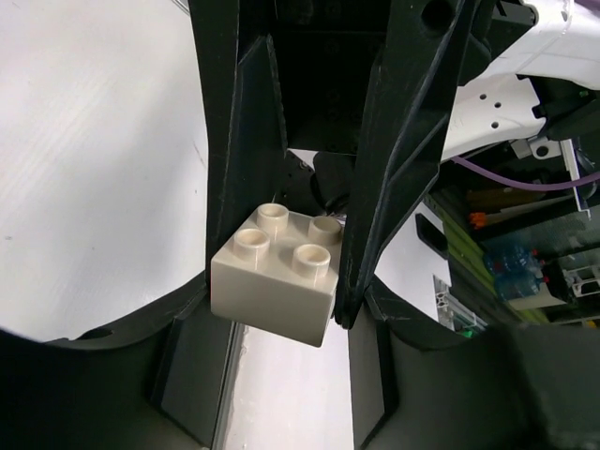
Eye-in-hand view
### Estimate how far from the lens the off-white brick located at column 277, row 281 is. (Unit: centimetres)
9.0

